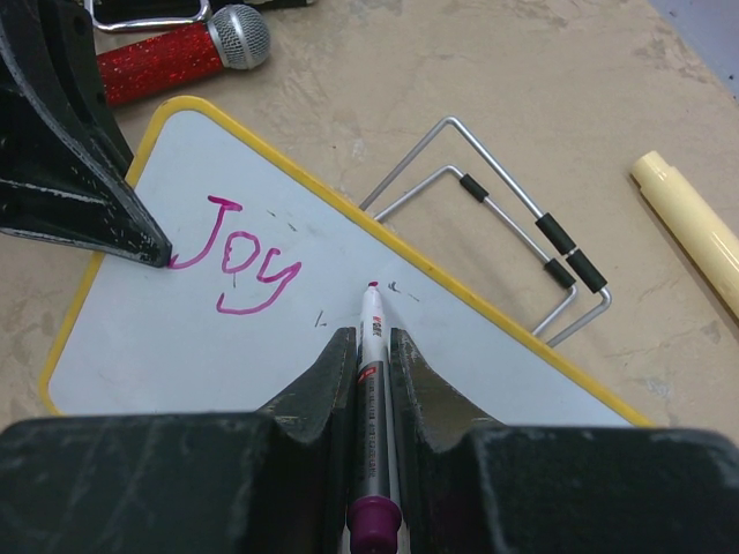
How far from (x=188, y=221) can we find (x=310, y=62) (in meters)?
0.276

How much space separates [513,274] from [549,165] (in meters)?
0.110

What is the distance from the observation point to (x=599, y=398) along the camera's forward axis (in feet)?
0.662

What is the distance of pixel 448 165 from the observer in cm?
38.9

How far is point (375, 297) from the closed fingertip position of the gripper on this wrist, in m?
0.037

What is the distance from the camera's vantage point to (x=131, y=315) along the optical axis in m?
0.230

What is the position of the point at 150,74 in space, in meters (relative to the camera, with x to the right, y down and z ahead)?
(-0.190, -0.175, 0.375)

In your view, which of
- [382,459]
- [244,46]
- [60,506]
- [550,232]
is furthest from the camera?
[244,46]

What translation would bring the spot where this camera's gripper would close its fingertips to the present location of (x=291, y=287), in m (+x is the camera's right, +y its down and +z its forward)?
(-0.039, -0.016, 0.062)

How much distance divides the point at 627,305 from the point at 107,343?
36.5 centimetres

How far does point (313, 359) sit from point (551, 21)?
433 mm

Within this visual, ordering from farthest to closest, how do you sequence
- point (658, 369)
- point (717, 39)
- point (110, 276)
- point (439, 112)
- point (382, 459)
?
point (717, 39) > point (439, 112) > point (658, 369) > point (110, 276) > point (382, 459)

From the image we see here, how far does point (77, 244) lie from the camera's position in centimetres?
20.9

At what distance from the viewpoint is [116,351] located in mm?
238

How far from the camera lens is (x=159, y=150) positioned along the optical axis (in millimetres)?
201

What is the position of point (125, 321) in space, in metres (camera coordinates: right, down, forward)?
(-0.130, 0.019, 0.232)

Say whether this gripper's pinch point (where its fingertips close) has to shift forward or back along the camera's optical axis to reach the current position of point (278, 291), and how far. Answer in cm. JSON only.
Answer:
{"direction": "forward", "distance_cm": 6.4}

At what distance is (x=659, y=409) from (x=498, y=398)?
8.09 inches

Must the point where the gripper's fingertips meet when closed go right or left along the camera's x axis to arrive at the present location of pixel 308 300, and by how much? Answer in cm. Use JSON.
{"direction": "left", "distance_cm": 3.1}

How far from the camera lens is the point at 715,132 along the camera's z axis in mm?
421

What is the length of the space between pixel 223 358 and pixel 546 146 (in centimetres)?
33.1

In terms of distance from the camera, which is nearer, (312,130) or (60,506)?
(60,506)

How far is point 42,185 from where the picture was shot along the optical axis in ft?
0.655

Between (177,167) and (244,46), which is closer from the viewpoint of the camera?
(177,167)

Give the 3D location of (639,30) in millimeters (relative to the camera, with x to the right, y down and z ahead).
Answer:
(264, -257, 455)

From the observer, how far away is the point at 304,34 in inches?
16.96

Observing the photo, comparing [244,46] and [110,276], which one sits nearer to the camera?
[110,276]
